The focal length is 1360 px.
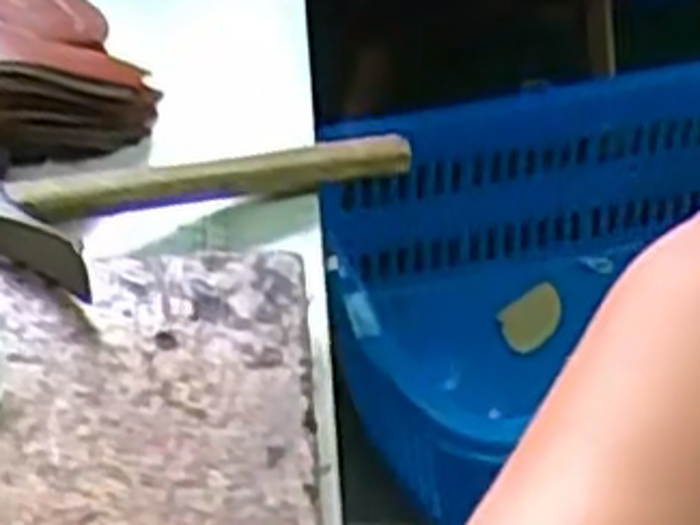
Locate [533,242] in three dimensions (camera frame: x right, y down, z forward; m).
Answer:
(0.178, -0.020, 1.358)

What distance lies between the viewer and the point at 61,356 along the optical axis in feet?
1.65

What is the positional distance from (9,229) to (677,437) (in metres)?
0.31

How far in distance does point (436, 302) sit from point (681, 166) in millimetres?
271

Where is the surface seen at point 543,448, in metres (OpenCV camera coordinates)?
(0.045, 0.044, 0.326)

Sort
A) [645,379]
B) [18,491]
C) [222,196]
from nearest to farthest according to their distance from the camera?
[645,379] → [18,491] → [222,196]

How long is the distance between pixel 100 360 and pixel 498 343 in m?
0.77

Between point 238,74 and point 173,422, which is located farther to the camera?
point 238,74

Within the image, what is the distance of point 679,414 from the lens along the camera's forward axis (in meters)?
0.32

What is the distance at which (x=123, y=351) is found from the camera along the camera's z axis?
1.654 feet

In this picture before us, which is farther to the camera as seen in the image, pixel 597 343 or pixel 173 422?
pixel 173 422

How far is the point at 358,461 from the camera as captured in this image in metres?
1.07

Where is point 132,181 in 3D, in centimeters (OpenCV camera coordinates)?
(-9.5, -3.5, 59.2)

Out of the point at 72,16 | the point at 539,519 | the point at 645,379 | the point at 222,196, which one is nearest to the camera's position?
the point at 539,519

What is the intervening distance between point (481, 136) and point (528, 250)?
157 mm

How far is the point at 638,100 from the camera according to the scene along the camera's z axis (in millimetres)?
1262

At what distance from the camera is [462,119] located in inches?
47.55

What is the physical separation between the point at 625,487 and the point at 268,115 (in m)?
0.70

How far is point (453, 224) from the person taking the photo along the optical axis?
131.2 cm

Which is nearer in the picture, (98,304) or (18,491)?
(18,491)

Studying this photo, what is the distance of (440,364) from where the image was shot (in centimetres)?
121.3

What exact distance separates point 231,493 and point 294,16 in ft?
1.44

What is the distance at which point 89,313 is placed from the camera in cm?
51.8
